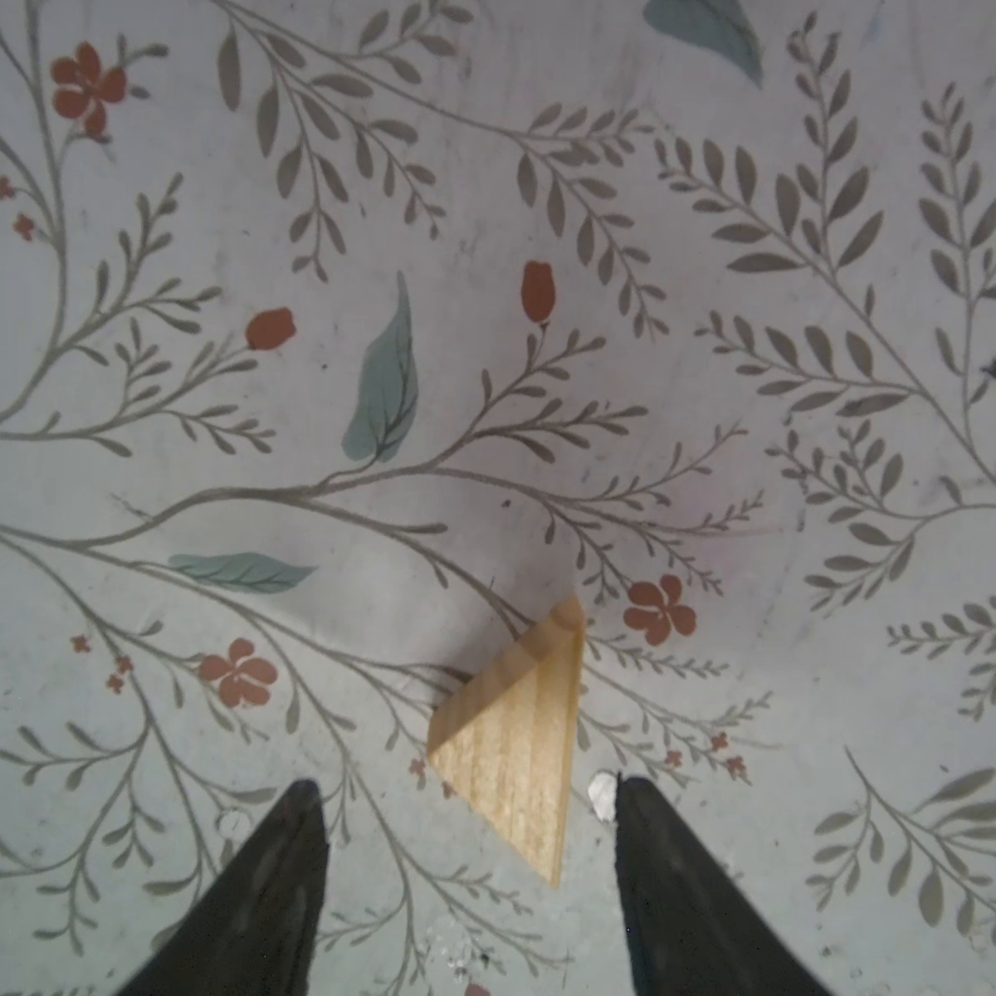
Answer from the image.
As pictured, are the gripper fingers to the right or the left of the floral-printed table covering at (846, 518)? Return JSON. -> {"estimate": "left"}
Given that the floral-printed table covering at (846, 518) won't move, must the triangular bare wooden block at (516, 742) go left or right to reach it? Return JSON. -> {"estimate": "right"}
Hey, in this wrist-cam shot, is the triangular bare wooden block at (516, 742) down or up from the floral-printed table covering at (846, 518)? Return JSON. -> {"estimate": "down"}
